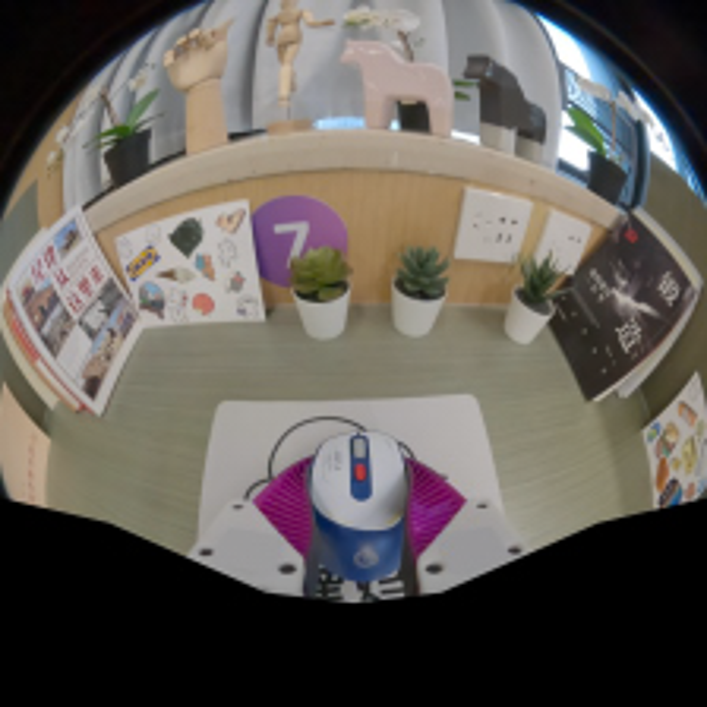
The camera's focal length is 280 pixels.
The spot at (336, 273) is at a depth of 26.6 cm.
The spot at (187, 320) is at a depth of 33.0 cm.
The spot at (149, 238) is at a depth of 24.7 cm.
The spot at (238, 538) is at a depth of 7.2 cm.
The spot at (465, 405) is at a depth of 25.6 cm.
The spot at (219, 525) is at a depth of 7.7 cm.
